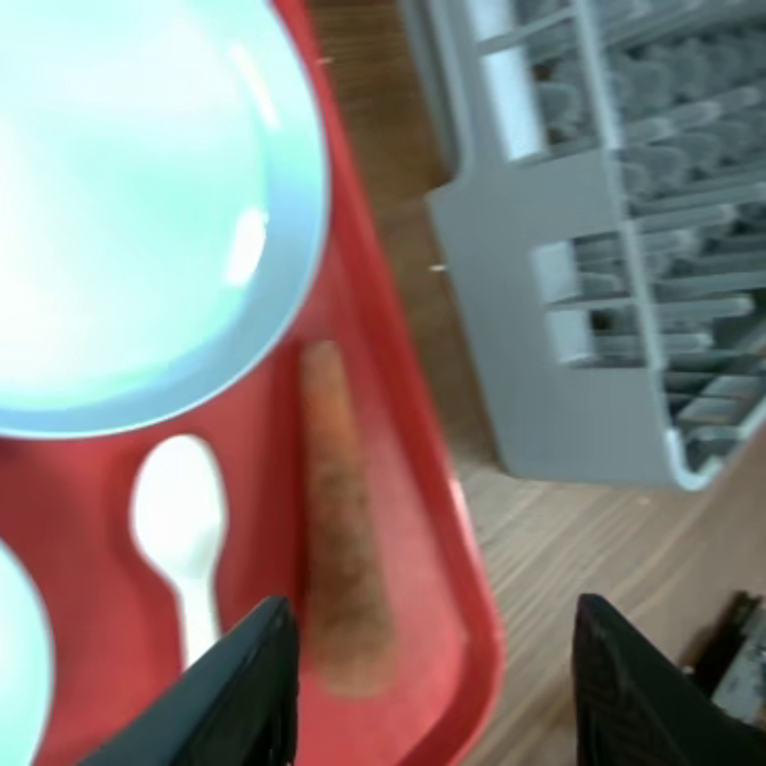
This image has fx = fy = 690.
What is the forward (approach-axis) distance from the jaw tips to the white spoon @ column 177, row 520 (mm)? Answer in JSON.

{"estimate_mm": 129}

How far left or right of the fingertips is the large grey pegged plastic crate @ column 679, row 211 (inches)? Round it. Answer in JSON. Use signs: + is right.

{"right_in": 6}

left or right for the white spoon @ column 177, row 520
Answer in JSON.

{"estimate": "left"}

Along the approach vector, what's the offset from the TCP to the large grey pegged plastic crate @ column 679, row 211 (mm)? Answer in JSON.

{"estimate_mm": 363}

